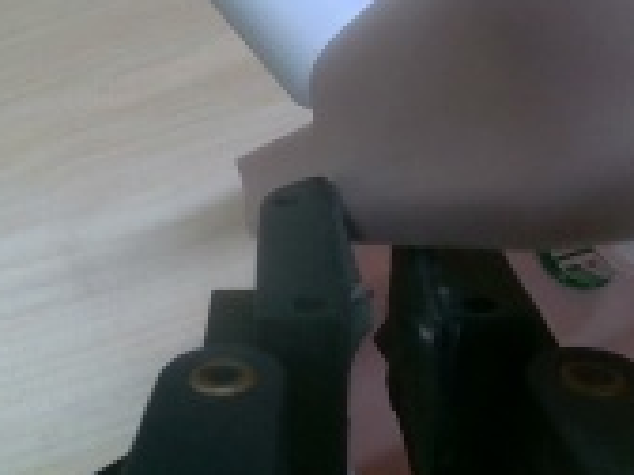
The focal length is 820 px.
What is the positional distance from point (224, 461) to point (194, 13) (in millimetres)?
303

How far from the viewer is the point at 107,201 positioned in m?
0.318

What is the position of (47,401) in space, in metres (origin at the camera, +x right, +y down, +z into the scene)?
(-0.099, 0.060, 0.298)

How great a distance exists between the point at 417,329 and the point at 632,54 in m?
0.037

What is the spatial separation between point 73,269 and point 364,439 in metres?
0.127

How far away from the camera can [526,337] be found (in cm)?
8.1

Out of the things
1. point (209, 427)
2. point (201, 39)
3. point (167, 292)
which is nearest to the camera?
point (209, 427)

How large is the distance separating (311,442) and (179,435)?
0.019 metres

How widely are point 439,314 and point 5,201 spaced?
0.870ft

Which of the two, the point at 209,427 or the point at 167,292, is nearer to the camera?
the point at 209,427

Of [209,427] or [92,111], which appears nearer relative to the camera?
[209,427]

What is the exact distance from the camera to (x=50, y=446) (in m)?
0.295

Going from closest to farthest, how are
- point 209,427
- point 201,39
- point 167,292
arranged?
point 209,427 → point 167,292 → point 201,39

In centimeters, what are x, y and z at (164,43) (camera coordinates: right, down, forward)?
(-6.4, -8.1, 33.5)

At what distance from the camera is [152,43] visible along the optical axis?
0.335 meters

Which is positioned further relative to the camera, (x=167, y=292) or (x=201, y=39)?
(x=201, y=39)

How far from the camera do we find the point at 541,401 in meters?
0.072

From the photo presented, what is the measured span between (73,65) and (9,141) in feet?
0.132

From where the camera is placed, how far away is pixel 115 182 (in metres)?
0.320

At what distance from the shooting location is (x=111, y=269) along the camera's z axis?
31.2 centimetres

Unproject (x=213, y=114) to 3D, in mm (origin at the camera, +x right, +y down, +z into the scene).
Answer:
(-43, -50, 332)

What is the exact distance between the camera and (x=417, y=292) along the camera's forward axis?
3.50 inches

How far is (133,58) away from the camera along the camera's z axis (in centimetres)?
33.2
